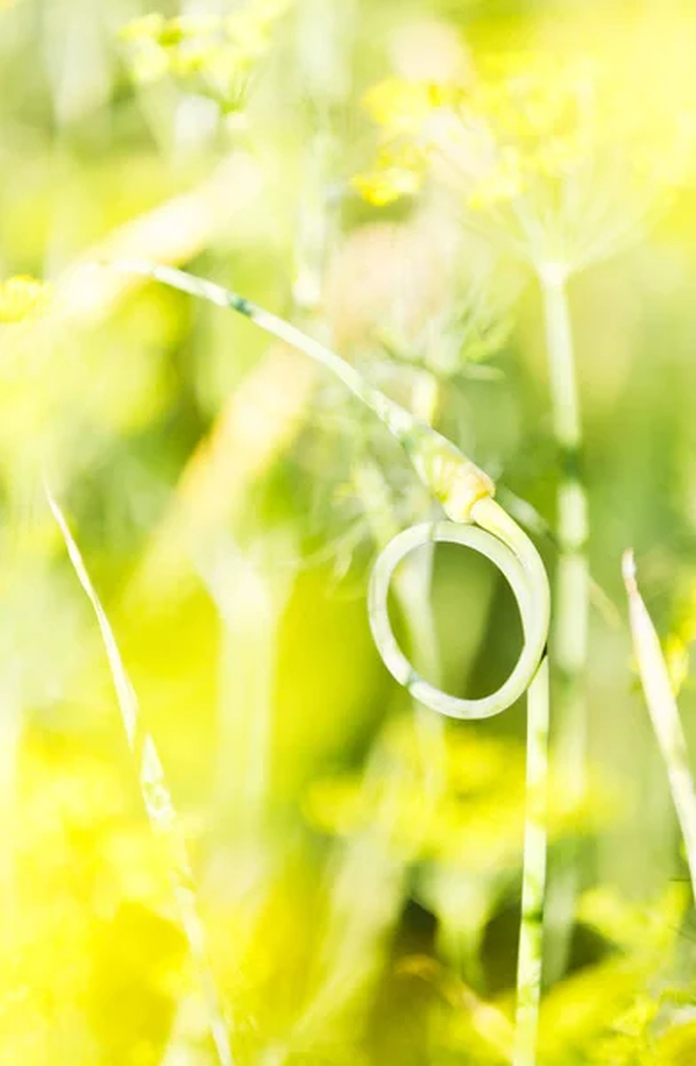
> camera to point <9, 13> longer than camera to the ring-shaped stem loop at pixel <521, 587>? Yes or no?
Yes
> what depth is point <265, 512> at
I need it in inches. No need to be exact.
22 in
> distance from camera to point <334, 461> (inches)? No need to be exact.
22 in
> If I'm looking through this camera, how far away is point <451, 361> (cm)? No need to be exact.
55 cm
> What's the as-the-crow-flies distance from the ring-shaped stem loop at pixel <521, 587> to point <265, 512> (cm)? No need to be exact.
14 cm
